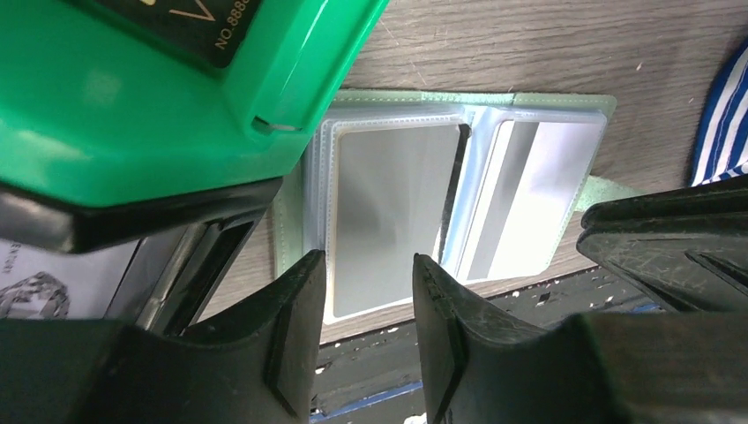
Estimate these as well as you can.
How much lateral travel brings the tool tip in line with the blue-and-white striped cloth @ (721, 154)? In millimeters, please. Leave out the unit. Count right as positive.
+200
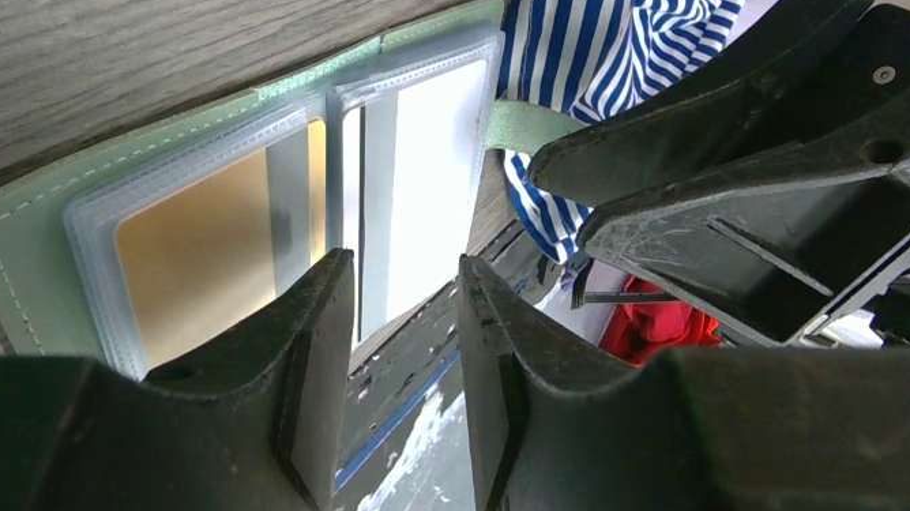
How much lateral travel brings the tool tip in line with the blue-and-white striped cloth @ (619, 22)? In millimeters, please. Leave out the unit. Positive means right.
+73
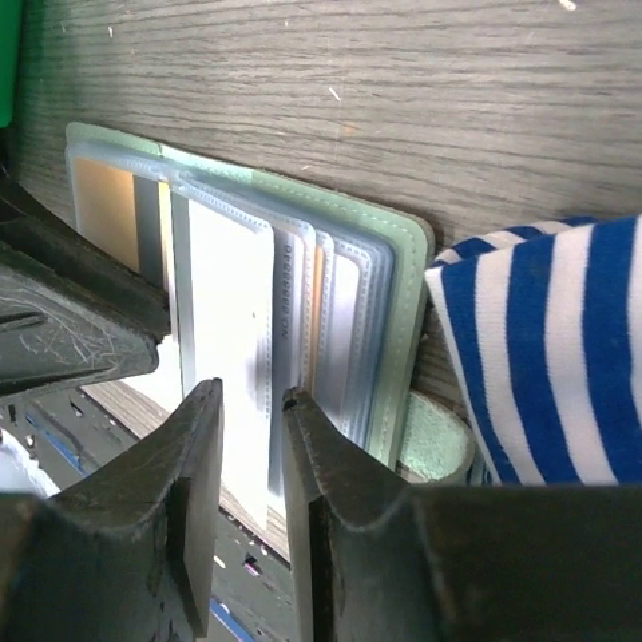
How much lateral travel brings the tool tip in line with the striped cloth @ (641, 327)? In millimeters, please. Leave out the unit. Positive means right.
+49
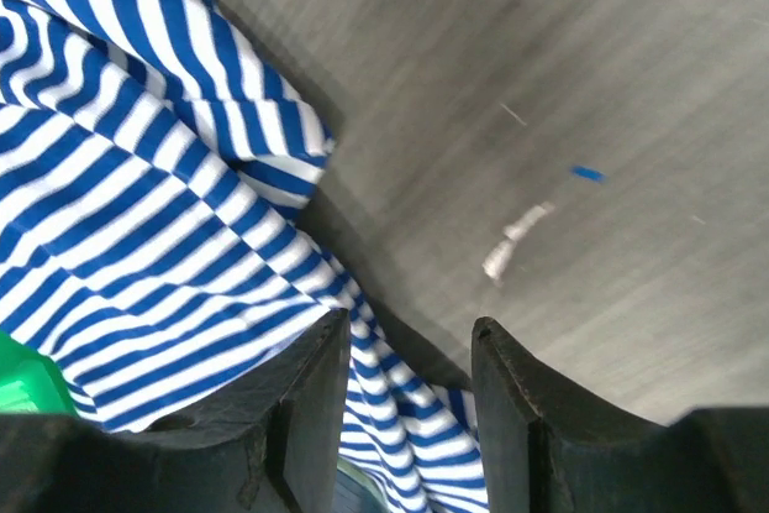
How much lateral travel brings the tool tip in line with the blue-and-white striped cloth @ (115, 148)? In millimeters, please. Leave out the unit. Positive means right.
-75
